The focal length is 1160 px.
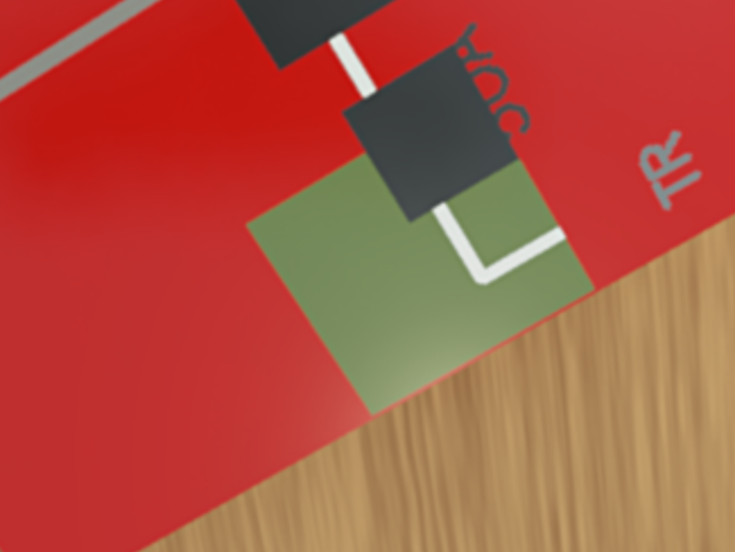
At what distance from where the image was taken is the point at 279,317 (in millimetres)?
158

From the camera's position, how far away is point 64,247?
152 mm

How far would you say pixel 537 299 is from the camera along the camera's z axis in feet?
0.525

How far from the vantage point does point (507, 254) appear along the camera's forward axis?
15.8cm

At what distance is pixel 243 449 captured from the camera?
16.4 cm

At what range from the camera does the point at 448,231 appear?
0.511 feet

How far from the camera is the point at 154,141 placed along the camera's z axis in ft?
0.487
